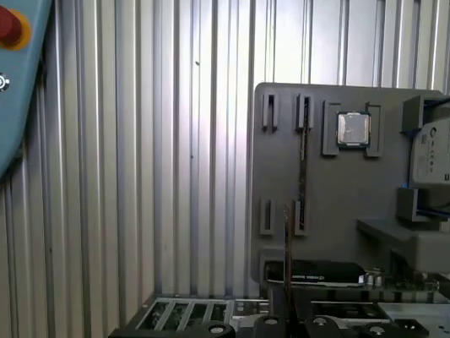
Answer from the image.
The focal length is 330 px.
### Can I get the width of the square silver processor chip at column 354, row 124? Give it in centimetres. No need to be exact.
3

